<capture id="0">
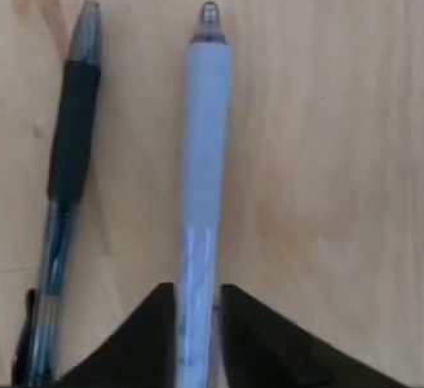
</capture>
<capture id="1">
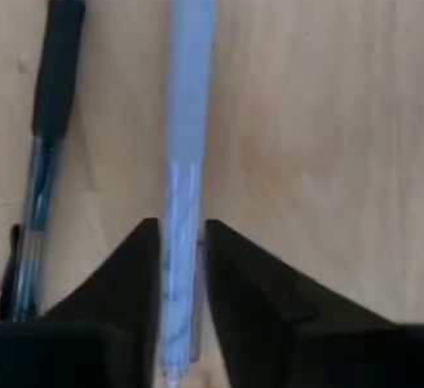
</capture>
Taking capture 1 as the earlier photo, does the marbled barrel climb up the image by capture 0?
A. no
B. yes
A
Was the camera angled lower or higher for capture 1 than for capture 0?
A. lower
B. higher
A
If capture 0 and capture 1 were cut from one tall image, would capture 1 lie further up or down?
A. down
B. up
A
